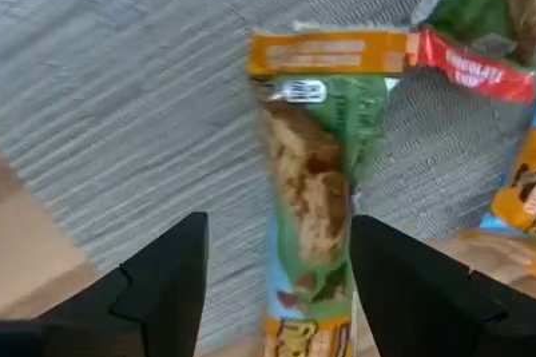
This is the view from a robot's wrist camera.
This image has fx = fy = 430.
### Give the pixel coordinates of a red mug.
Not visible

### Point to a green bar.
(314,203)

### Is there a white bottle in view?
No

